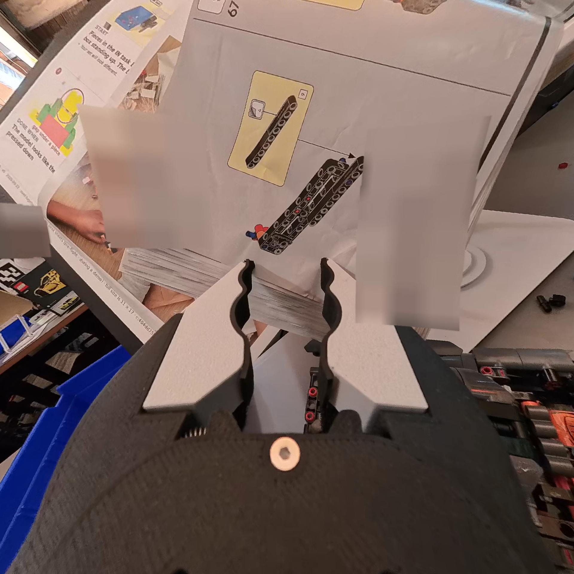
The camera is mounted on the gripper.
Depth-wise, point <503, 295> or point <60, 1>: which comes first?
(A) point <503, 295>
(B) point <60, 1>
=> A
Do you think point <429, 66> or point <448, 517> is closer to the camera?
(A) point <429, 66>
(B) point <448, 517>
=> B
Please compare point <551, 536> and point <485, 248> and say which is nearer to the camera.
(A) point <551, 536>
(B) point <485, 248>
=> A
